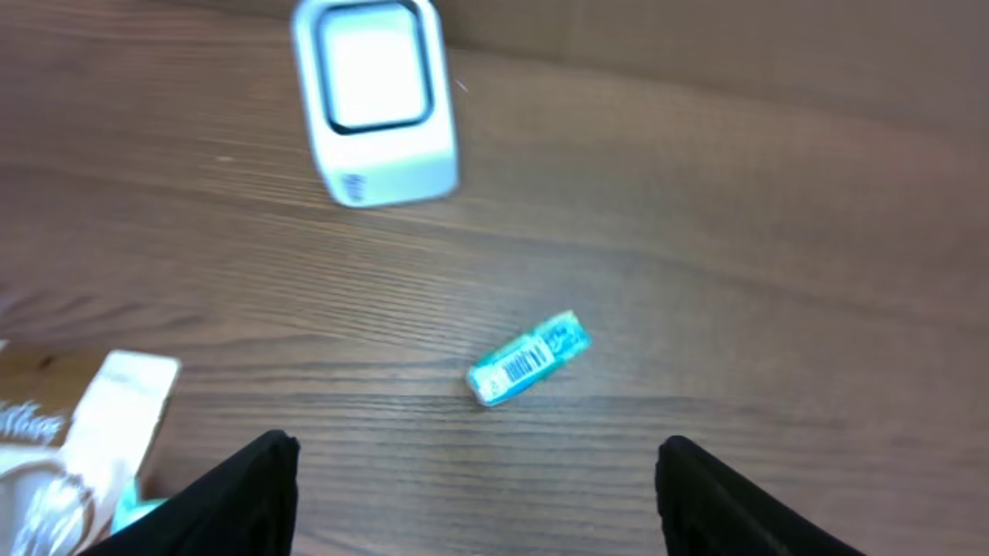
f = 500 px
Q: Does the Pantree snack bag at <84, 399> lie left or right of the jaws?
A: left
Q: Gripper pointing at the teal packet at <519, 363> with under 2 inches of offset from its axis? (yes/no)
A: no
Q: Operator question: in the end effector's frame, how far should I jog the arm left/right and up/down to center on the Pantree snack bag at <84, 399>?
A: Go 26 centimeters to the left and 13 centimeters down.
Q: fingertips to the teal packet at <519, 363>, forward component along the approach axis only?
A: Approximately 17 centimeters.
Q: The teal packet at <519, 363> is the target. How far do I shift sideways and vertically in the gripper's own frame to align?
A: The alignment correction needed for the teal packet at <519, 363> in the end effector's frame is 2 centimeters to the right and 10 centimeters down.
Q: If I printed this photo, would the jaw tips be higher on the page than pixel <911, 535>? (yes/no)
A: Yes.
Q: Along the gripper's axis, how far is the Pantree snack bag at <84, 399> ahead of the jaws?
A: That'd be 18 centimeters.
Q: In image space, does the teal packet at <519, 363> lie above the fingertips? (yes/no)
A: Yes.
